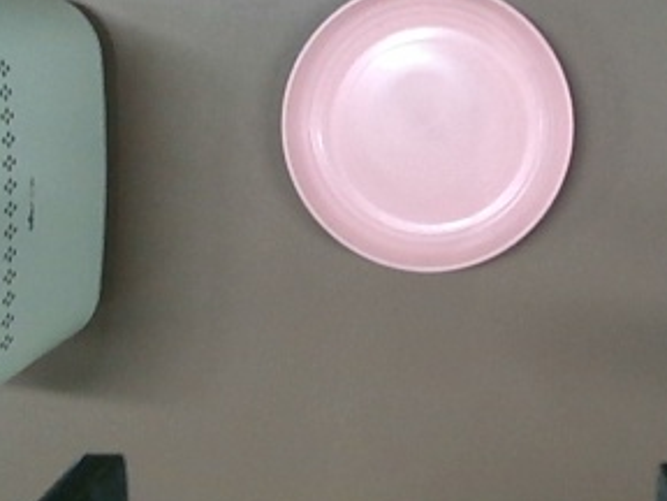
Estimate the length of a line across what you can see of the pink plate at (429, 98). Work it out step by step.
True span ≈ 20.0 cm
Opposite edges: (283, 125), (573, 125)
Span in pixels = 573 − 283 = 290 px
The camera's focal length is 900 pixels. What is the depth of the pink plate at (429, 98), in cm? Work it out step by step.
Depth = focal length × true span ÷ span in pixels = 900 × 20.0 ÷ 290 = 62.1 cm
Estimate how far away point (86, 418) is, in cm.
67.9
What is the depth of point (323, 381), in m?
0.664
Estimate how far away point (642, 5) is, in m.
0.614
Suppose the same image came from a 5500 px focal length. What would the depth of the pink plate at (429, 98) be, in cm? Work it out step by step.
Depth = focal length × true span ÷ span in pixels = 5500 × 20.0 ÷ 290 = 379.3 cm
